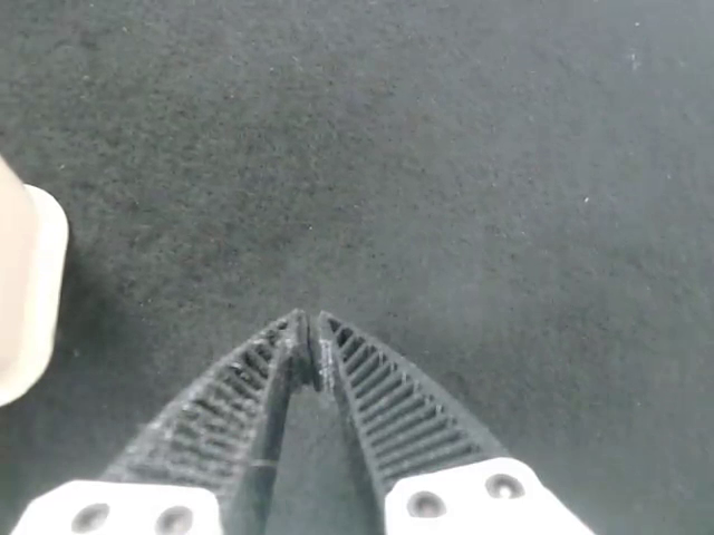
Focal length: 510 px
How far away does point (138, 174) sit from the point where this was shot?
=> It's 7.2 inches away.
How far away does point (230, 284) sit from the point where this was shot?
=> It's 6.9 inches away.
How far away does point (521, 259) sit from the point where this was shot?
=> It's 7.8 inches away.
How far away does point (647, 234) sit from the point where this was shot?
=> It's 8.4 inches away.
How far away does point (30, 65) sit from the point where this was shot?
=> It's 7.5 inches away.
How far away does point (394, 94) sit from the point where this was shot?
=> It's 8.5 inches away.
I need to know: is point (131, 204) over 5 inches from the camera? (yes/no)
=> Yes.
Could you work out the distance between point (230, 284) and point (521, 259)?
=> 4.4 inches or so.
